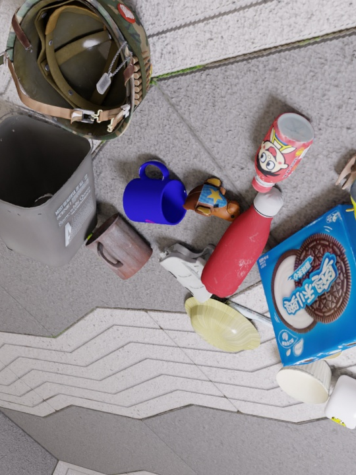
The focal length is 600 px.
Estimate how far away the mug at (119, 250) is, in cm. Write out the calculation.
Opposite edges: (99, 226), (141, 268)
Physical span across the line of sight ≈ 11.8 cm
Span in pixels = √((141 − 99)² + (268 − 226)²) = 59 px
Distance = focal length × physical span ÷ span in pixels = 600 × 11.8 ÷ 59 = 120.0 cm
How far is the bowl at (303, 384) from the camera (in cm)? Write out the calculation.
Opposite edges: (275, 377), (331, 377)
Physical span across the line of sight ≈ 11.6 cm
Span in pixels = 331 − 275 = 56 px
Distance = focal length × physical span ÷ span in pixels = 600 × 11.6 ÷ 56 = 124.3 cm
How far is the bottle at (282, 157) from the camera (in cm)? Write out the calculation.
Opposite edges: (303, 116), (258, 192)
Physical span across the line of sight ≈ 12.9 cm
Span in pixels = √((303 − 258)² + (192 − 116)²) = 88 px
Distance = focal length × physical span ÷ span in pixels = 600 × 12.9 ÷ 88 = 88.0 cm
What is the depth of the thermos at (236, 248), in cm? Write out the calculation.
Opposite edges: (278, 188), (209, 293)
Physical span across the line of sight ≈ 21.4 cm
Span in pixels = √((278 − 209)² + (293 − 188)²) = 126 px
Distance = focal length × physical span ÷ span in pixels = 600 × 21.4 ÷ 126 = 101.9 cm
